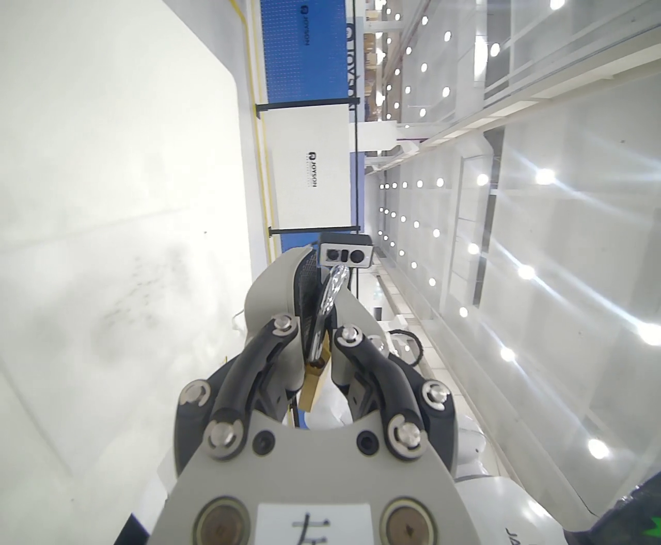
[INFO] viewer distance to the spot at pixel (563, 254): 3.93 m
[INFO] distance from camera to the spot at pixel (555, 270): 4.07 m
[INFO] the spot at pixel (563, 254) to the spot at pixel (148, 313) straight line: 5.63 m
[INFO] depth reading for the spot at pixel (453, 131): 5.37 m
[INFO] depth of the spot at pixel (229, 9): 1.89 m
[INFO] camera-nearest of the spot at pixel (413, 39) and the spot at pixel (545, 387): The spot at pixel (545, 387)
